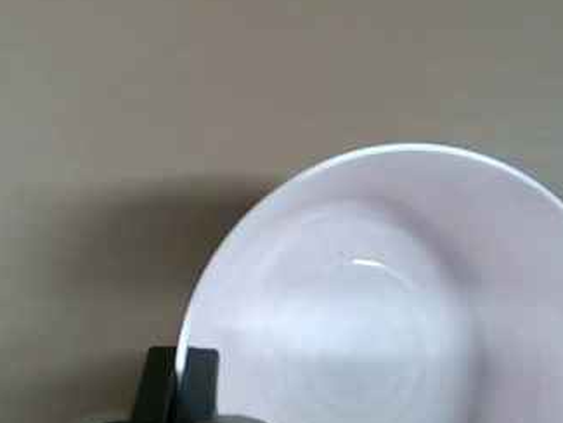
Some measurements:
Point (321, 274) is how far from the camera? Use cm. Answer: The estimated depth of point (321, 274) from the camera is 20.9 centimetres.
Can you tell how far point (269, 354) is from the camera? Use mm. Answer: Looking through the camera, point (269, 354) is about 204 millimetres away.
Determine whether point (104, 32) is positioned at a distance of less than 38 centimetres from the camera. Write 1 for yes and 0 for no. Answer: 1
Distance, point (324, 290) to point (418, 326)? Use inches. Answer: The estimated distance from point (418, 326) to point (324, 290) is 1.2 inches.
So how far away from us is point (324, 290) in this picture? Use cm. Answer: Along the camera's viewing axis, point (324, 290) is 21.0 centimetres out.
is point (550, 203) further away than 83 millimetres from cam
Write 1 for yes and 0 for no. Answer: 1
